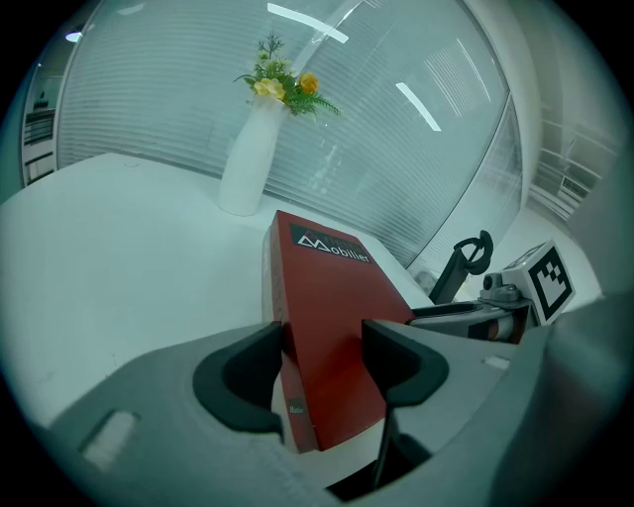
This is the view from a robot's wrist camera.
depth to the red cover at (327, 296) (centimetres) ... 11
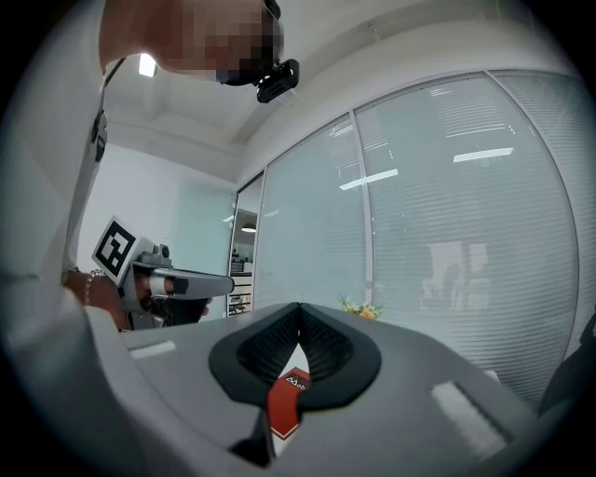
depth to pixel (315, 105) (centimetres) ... 124
